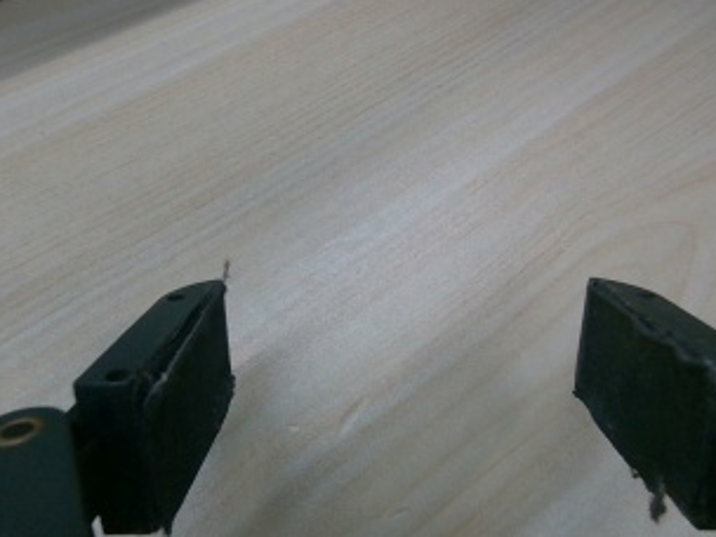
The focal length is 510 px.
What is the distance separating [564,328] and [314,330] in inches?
2.42

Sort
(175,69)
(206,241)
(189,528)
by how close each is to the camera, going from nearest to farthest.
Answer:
1. (189,528)
2. (206,241)
3. (175,69)

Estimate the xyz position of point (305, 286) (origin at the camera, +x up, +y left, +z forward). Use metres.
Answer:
(-0.004, 0.013, 0.127)

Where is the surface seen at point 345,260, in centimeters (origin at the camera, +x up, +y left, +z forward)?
(0.2, 0.3, 13.1)

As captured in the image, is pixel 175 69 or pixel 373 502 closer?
pixel 373 502

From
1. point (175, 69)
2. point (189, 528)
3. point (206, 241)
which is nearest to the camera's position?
point (189, 528)

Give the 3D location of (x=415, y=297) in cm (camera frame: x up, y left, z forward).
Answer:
(-0.7, -1.4, 12.7)

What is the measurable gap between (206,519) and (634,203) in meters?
0.135

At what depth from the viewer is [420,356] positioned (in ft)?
0.397

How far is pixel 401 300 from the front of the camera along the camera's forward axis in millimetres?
127

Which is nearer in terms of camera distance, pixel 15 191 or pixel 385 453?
pixel 385 453

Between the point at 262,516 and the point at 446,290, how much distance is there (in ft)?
0.217

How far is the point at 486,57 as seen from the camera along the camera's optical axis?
16.3 cm

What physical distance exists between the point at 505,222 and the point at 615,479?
6.7 centimetres

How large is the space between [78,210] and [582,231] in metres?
0.133

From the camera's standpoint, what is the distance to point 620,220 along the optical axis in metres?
0.140

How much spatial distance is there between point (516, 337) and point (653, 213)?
5.7cm

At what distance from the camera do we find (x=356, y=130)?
0.148 metres

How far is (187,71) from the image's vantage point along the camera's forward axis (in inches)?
6.07

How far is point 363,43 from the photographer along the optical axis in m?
0.162

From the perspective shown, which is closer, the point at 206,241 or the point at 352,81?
the point at 206,241

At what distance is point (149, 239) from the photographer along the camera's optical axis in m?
0.130

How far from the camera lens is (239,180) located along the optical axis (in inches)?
5.47
